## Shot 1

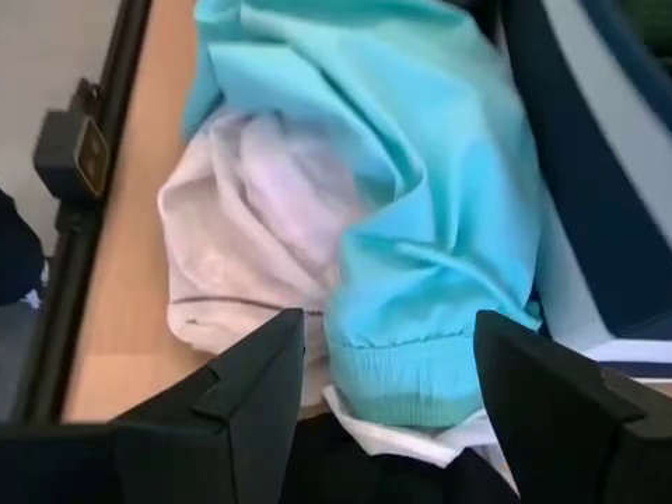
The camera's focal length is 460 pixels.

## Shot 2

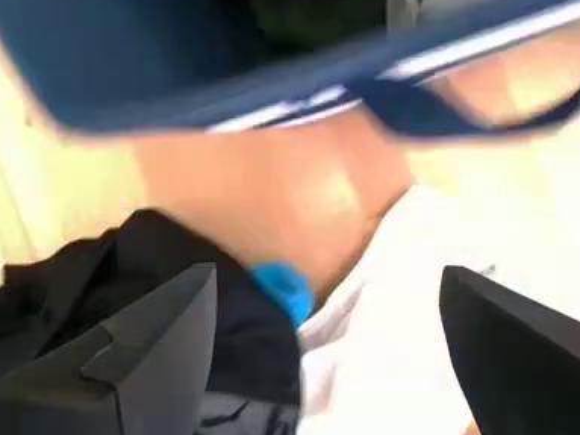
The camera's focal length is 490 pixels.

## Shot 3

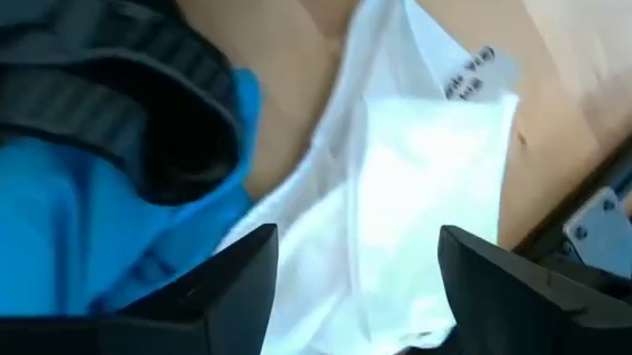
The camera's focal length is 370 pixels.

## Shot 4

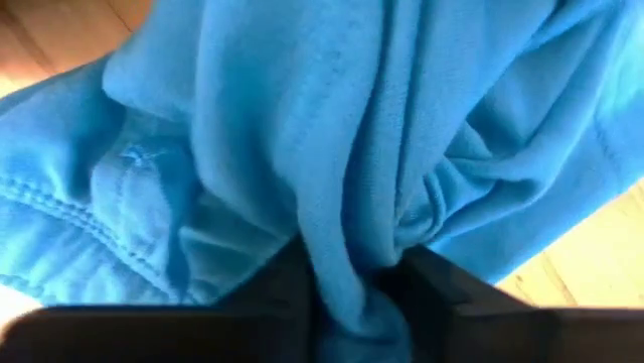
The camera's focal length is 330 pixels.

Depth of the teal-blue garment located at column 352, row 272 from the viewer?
The teal-blue garment located at column 352, row 272 lies at roughly 79 mm from the camera.

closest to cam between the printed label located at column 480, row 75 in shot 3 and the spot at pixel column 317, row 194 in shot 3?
Comparing how far the printed label located at column 480, row 75 in shot 3 and the spot at pixel column 317, row 194 in shot 3 are from the camera, the nearer is the spot at pixel column 317, row 194 in shot 3.

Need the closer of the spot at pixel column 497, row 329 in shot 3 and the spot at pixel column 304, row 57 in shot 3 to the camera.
In the depth comparison of the spot at pixel column 497, row 329 in shot 3 and the spot at pixel column 304, row 57 in shot 3, the closer one is the spot at pixel column 497, row 329 in shot 3.

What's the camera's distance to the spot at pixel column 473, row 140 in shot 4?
By my estimate, the spot at pixel column 473, row 140 in shot 4 is 93 mm from the camera.

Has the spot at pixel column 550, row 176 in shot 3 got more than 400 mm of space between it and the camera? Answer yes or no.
No.

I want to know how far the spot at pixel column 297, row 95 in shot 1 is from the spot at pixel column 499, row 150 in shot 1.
The spot at pixel column 297, row 95 in shot 1 and the spot at pixel column 499, row 150 in shot 1 are 95 mm apart.

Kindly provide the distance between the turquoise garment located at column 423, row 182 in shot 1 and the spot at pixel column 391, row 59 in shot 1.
In the real scene, the turquoise garment located at column 423, row 182 in shot 1 and the spot at pixel column 391, row 59 in shot 1 are separated by 65 mm, point to point.

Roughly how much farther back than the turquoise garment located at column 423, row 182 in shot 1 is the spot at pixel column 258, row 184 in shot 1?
How much farther the spot at pixel column 258, row 184 in shot 1 is than the turquoise garment located at column 423, row 182 in shot 1 from the camera: 79 mm.

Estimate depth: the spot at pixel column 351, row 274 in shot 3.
Looking through the camera, the spot at pixel column 351, row 274 in shot 3 is about 220 mm away.

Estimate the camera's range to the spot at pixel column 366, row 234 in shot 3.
The depth of the spot at pixel column 366, row 234 in shot 3 is 220 mm.

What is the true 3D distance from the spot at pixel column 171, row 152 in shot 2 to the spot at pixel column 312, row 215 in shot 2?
The estimated distance from the spot at pixel column 312, row 215 in shot 2 to the spot at pixel column 171, row 152 in shot 2 is 115 mm.

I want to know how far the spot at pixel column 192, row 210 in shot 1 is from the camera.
By my estimate, the spot at pixel column 192, row 210 in shot 1 is 298 mm from the camera.

